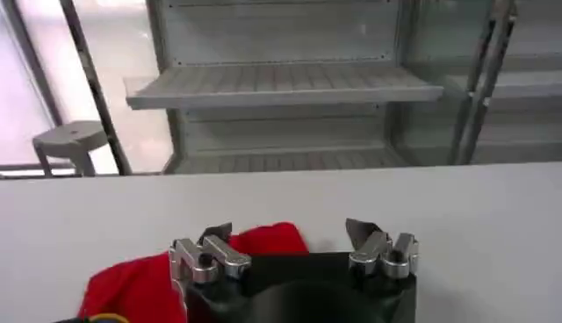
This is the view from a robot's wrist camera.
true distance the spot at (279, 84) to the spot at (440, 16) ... 53.2cm.
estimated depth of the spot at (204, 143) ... 126.2cm.
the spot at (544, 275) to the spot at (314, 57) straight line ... 105.1cm.
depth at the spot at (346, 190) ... 28.9cm.
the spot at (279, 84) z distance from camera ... 89.4cm.
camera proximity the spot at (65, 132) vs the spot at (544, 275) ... The spot at (544, 275).
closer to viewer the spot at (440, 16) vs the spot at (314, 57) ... The spot at (440, 16).
